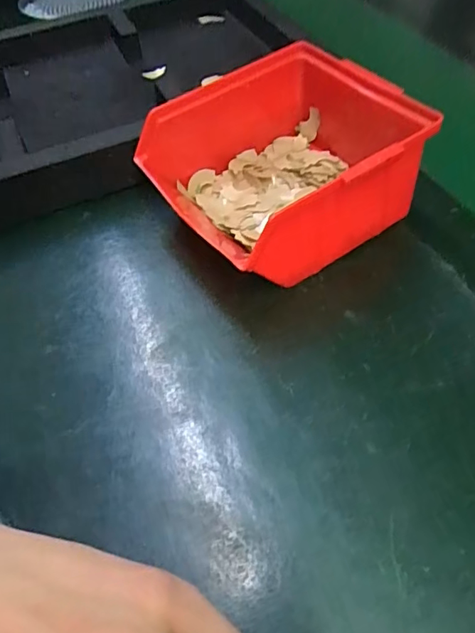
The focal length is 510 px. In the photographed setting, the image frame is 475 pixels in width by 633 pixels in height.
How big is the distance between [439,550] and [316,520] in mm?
49

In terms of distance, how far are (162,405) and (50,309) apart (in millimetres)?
95

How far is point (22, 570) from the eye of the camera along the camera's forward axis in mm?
135

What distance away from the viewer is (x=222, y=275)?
29.4cm

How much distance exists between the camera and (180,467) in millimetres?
228

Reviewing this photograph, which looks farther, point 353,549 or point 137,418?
point 137,418

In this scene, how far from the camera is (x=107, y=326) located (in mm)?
279

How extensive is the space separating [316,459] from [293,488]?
0.017m

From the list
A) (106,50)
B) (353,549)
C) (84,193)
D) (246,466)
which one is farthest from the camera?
(106,50)

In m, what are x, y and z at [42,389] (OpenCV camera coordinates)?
(-0.100, 0.037, 0.259)

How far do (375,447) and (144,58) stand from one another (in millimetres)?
342

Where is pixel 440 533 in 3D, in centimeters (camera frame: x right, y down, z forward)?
(8.2, 8.8, 20.5)

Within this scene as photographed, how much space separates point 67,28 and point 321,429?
1.278 feet

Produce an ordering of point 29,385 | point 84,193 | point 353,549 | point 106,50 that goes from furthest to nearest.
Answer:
point 106,50
point 84,193
point 29,385
point 353,549

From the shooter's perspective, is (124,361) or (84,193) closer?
(124,361)

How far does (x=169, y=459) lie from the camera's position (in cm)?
23.0

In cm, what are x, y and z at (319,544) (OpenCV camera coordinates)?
(3.3, 9.3, 20.6)

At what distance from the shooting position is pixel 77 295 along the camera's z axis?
293 millimetres

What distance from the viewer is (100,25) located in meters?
0.431

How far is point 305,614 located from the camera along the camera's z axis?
19.1 centimetres

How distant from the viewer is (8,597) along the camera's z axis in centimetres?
12.7

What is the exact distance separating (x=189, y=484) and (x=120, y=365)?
7.4 cm

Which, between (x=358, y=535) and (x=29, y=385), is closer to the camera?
(x=358, y=535)
